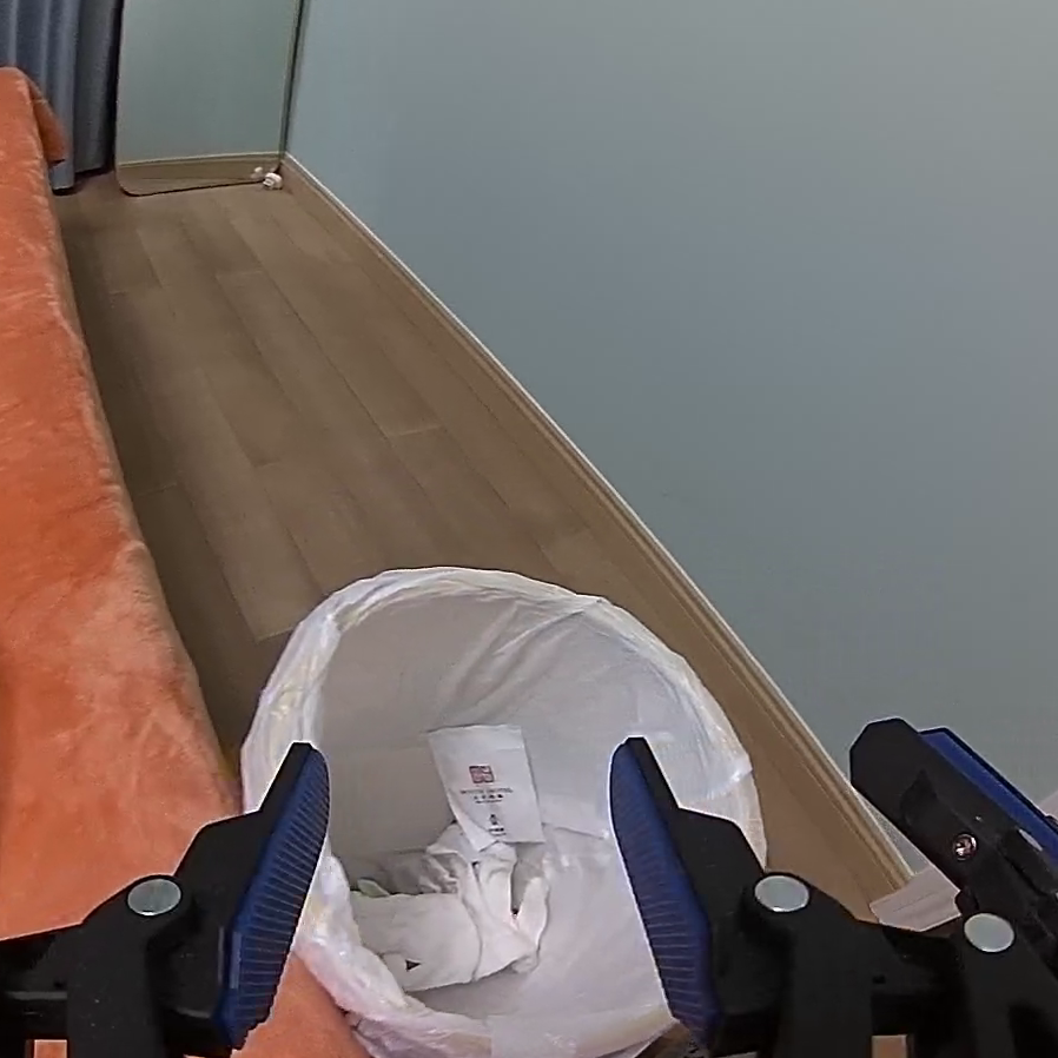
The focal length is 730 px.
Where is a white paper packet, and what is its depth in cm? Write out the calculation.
Location: (488, 785)
Edge pixels: (446, 795), (531, 778)
Size in the image = sqrt((531 - 446)^2 + (795 - 778)^2) = 87 px
True size: about 6.2 cm
Distance = focal length * true size / size in the image = 730 * 6.2 / 87 = 52.0 cm
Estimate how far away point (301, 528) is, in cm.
105.5
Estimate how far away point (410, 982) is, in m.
0.417
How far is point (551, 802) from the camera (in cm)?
49.1
